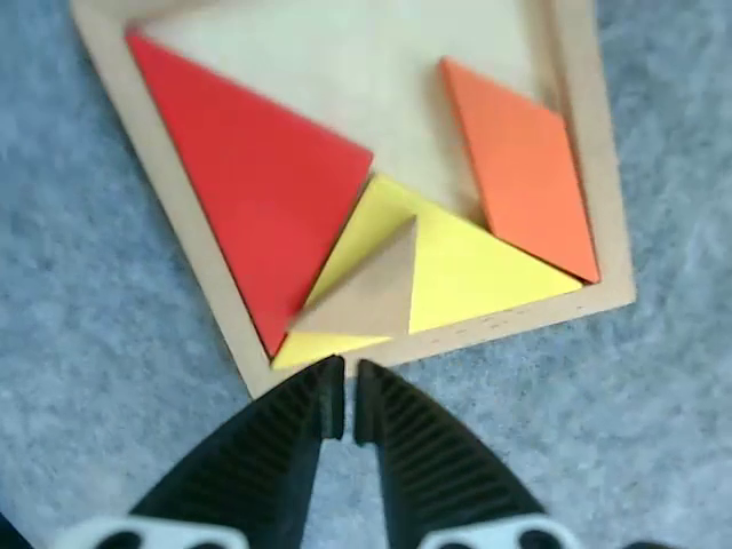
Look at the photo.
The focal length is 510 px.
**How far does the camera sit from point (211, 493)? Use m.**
0.082 m.

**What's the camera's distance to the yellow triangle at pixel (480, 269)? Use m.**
0.146 m.

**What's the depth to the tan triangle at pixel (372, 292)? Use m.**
0.148 m.

